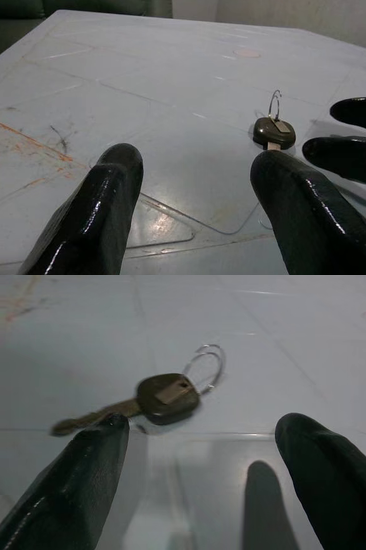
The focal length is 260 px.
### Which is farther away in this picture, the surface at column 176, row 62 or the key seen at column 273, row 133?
surface at column 176, row 62

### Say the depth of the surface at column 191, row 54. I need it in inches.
17.3

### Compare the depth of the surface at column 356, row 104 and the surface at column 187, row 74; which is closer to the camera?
surface at column 356, row 104

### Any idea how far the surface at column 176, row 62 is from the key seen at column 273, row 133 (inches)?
8.8

